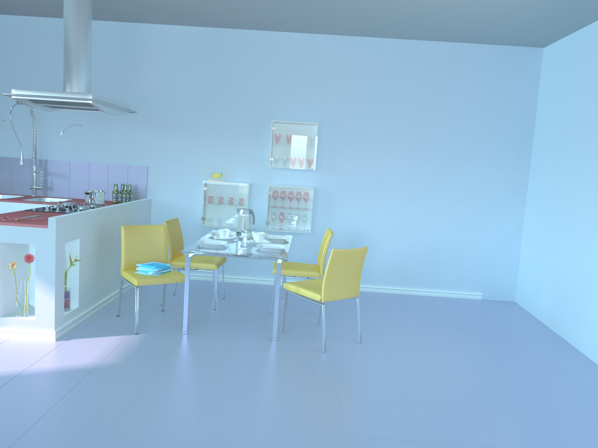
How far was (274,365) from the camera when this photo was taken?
10.4 feet

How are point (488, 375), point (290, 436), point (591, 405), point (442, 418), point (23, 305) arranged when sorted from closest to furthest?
point (290, 436) → point (442, 418) → point (591, 405) → point (488, 375) → point (23, 305)

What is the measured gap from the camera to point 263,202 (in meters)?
5.20

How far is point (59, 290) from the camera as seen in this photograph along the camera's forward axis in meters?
3.38

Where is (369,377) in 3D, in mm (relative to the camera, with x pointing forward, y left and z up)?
(3095, -424, -916)

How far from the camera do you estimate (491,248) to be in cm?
519

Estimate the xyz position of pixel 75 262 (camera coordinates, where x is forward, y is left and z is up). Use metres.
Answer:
(3.64, 1.57, -0.27)

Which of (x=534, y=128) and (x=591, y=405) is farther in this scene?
(x=534, y=128)

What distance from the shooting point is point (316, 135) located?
4.95 meters

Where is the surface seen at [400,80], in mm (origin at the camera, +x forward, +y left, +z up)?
(5035, -985, 1394)

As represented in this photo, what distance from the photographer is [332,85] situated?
5.05 metres

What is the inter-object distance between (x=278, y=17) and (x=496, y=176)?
2582 mm

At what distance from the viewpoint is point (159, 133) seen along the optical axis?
5.14m

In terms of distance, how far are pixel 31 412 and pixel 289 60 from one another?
12.4ft

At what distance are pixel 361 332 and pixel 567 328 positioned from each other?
5.35 feet

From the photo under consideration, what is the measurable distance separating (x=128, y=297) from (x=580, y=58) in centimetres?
425

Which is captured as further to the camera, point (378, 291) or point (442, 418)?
point (378, 291)

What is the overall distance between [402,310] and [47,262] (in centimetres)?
292

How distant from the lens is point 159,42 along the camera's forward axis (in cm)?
505

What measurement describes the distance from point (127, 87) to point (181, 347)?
291 centimetres

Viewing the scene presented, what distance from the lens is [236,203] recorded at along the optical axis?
5.05m

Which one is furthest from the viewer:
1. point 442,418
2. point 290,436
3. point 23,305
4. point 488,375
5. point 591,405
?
point 23,305

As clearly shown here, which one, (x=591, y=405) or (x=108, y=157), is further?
(x=108, y=157)
